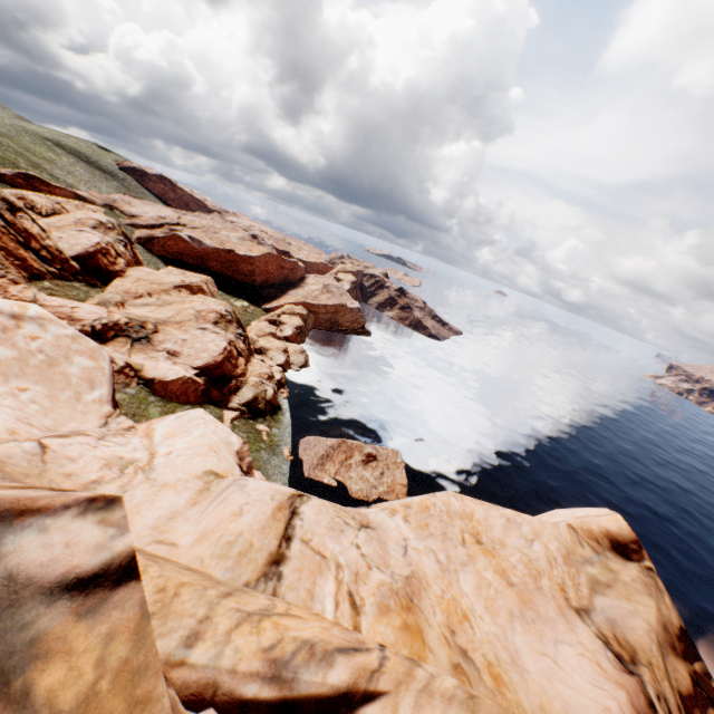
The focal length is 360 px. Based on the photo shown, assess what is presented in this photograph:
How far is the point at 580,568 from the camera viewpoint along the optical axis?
12.1m

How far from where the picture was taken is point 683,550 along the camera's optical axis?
5103 centimetres

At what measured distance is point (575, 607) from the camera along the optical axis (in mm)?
10508

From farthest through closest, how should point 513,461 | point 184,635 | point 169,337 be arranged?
1. point 513,461
2. point 169,337
3. point 184,635

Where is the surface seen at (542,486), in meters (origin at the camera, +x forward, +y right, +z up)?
(53.72, 27.95, -19.56)

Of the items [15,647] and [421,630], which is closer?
[15,647]

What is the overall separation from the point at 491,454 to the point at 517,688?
54.4m

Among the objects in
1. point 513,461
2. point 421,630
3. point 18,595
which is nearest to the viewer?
point 18,595

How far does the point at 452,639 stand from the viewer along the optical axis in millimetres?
7457

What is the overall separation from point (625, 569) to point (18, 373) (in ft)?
74.0

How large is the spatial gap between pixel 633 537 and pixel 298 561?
15.0 meters

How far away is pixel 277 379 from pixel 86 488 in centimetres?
4385

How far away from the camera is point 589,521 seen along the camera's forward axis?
567 inches

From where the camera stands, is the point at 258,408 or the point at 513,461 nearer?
the point at 258,408

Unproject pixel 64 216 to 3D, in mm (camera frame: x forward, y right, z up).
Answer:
(54594, -44784, 21411)

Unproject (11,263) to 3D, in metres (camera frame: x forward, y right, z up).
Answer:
(38.66, -37.39, 10.09)

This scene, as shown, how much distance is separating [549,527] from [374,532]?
7.16 metres

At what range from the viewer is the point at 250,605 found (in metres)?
5.90

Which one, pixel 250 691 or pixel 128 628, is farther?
pixel 250 691

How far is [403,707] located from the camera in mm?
4699

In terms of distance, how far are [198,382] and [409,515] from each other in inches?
1313

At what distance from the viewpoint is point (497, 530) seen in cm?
1234

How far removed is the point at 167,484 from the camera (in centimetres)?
1034
